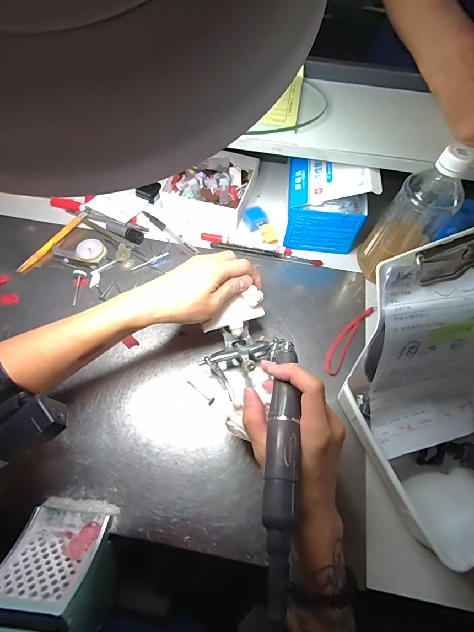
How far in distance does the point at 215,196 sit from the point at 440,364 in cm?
38.2

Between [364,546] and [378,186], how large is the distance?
397 mm

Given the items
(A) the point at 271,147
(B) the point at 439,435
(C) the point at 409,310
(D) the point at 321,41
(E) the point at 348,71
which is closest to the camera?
(C) the point at 409,310

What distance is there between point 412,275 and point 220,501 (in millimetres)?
281

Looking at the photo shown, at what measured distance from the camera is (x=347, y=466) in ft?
1.16

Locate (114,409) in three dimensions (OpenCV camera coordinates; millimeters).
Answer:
(-141, 107, 367)

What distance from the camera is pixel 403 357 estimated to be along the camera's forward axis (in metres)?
0.27

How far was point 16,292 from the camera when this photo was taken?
0.45 meters

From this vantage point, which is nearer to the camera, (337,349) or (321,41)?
(337,349)

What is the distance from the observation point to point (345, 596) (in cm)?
25.5

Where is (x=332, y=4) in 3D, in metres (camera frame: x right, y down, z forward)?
(0.367, -1.193, 1.227)

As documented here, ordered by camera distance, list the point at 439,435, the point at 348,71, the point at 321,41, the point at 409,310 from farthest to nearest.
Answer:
the point at 321,41 > the point at 348,71 > the point at 439,435 > the point at 409,310

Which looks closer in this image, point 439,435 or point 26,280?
point 439,435

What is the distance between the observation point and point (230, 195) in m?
0.51

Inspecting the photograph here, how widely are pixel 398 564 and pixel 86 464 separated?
0.33 meters

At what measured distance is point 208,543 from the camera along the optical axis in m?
0.31

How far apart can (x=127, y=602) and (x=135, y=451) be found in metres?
0.17

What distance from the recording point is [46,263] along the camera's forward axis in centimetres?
46.7

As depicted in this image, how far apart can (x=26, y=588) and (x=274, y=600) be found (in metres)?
0.20

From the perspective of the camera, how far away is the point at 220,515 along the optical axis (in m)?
0.32

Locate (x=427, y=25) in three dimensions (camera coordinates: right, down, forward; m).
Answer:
(0.239, -0.363, 0.400)

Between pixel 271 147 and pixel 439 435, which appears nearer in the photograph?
pixel 439 435

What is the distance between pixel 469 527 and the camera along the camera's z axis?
0.962ft
